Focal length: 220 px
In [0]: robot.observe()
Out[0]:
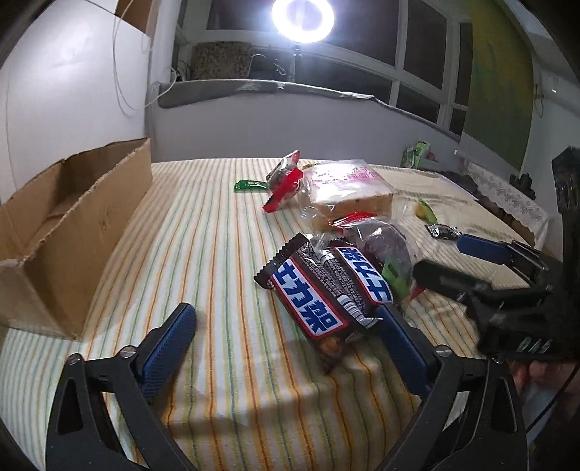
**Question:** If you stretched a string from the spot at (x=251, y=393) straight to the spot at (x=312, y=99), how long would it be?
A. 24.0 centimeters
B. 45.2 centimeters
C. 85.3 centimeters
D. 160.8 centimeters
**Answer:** C

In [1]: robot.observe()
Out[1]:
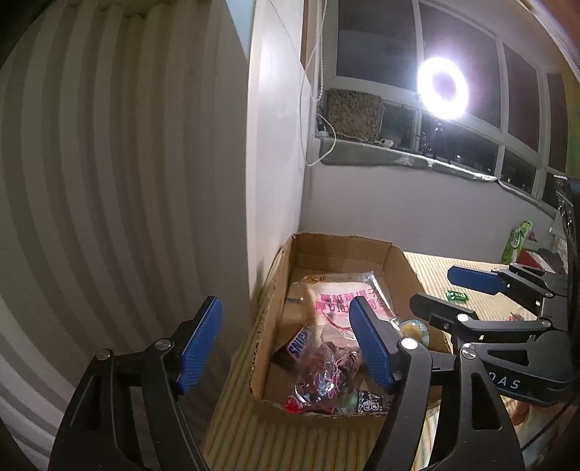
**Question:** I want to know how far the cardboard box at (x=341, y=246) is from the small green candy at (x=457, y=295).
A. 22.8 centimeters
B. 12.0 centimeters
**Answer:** A

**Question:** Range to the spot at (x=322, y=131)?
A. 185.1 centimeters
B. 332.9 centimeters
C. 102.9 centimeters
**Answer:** C

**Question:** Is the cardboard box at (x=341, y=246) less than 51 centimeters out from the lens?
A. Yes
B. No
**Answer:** A

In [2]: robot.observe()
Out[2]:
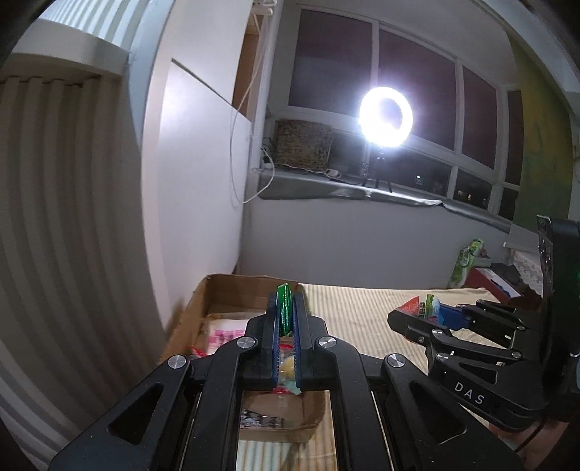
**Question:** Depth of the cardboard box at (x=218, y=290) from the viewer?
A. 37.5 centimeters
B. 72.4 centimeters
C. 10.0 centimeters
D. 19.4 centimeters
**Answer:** A

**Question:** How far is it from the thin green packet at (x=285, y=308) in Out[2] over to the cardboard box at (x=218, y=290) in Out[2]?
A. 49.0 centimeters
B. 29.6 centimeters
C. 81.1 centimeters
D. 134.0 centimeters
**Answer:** B

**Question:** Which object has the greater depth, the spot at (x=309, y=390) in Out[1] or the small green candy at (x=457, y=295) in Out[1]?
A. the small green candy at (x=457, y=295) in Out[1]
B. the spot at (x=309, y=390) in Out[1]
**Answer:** A

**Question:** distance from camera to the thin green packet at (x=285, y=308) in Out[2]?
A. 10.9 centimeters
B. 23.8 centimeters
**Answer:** A

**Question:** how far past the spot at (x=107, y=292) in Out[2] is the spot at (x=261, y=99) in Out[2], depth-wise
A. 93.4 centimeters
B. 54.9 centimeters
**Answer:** B

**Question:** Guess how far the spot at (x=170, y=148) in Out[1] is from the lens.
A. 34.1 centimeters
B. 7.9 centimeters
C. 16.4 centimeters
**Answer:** C

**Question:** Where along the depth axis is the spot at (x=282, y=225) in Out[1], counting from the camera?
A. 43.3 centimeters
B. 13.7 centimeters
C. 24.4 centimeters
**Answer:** A

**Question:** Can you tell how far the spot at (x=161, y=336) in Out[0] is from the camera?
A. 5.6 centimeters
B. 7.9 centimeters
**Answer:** B

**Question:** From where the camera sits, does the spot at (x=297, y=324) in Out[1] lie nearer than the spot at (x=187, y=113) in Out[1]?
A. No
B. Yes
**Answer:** A

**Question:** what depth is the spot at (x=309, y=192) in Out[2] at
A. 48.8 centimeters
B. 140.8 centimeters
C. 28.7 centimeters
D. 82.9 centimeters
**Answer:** D

